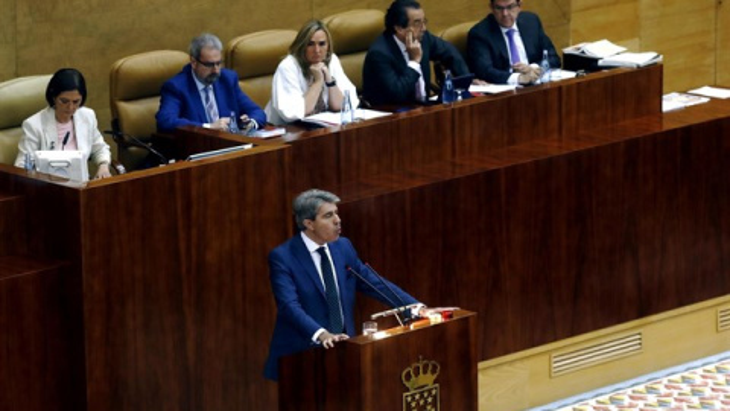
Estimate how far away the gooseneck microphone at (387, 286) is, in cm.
1341.0
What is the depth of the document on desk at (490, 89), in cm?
1714.1
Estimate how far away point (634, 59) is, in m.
17.516
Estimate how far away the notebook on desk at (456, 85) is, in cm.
1662.5
